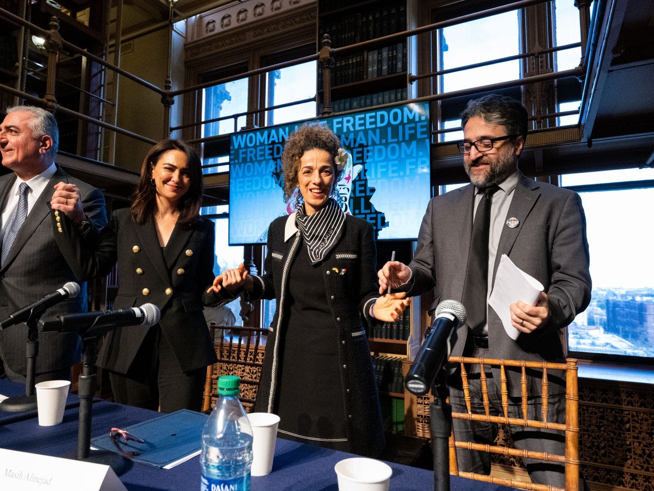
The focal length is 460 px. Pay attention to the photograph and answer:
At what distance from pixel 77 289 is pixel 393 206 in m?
2.66

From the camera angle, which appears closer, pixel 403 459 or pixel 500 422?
pixel 500 422

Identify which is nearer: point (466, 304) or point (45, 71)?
point (466, 304)

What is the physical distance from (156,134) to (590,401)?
5353 millimetres

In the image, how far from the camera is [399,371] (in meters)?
3.14

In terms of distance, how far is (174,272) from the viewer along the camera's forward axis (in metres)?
1.52

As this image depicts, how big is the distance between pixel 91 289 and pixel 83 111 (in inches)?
81.7

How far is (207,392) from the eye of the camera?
6.48 ft

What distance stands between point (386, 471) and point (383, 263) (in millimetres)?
3460

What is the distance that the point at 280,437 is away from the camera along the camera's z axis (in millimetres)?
1434

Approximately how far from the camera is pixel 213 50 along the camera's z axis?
563 cm

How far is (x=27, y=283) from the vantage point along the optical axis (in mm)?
1534

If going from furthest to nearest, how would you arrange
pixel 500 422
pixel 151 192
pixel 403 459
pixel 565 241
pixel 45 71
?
pixel 45 71, pixel 403 459, pixel 151 192, pixel 565 241, pixel 500 422

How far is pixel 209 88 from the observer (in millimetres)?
5769

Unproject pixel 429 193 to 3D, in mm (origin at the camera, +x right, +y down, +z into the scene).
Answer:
(712, -363, 3244)

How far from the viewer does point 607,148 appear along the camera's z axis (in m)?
3.04

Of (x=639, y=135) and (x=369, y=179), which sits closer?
(x=639, y=135)

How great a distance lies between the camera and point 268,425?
0.78m

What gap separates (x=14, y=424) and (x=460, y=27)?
458 centimetres

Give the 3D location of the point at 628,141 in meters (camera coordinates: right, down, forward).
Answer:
(1.83, -0.64, 2.89)

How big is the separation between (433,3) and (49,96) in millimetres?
3562

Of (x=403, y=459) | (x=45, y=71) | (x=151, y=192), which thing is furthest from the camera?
(x=45, y=71)

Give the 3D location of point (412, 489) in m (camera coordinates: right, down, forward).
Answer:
(0.14, 0.39, 0.74)
